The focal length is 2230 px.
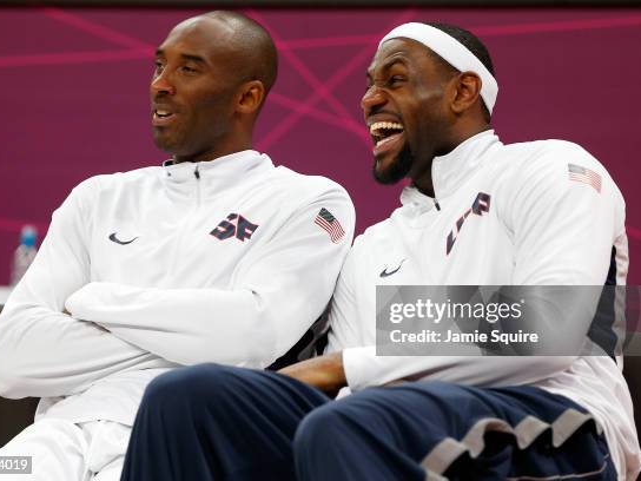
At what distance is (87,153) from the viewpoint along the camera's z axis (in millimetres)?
8934

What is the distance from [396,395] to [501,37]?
468 centimetres

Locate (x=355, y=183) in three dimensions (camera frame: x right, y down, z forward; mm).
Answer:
(135, -223, 8688)

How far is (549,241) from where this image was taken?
4783 millimetres

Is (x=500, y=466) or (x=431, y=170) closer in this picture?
(x=500, y=466)

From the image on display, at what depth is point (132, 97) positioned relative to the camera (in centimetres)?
900

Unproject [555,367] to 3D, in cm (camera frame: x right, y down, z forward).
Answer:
(49, 26, 462)

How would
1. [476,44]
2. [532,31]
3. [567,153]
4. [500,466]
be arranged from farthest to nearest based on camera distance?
[532,31] > [476,44] > [567,153] > [500,466]

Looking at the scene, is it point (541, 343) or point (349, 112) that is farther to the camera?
point (349, 112)

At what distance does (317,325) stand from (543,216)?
1339 millimetres

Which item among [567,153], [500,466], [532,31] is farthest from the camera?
[532,31]

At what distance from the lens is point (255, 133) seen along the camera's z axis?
29.1 feet

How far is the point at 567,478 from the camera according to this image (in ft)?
14.7

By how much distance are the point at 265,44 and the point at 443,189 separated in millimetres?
1018

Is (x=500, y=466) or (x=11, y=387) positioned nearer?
(x=500, y=466)

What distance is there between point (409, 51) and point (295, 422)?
76.1 inches

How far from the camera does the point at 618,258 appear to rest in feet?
17.1

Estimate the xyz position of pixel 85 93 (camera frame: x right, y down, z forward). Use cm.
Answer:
(-95, -59, 904)

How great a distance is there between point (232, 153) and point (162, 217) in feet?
1.23

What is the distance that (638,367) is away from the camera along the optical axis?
601 centimetres

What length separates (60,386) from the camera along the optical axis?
565cm

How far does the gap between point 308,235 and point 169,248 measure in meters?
0.37

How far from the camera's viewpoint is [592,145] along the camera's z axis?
858 cm
